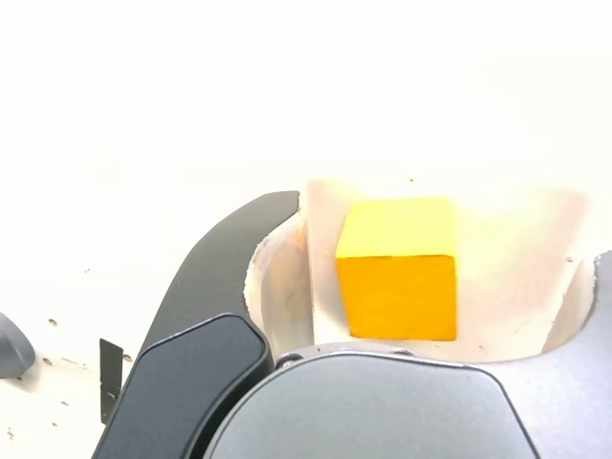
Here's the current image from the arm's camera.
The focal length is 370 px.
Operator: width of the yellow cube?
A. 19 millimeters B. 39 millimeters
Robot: B.
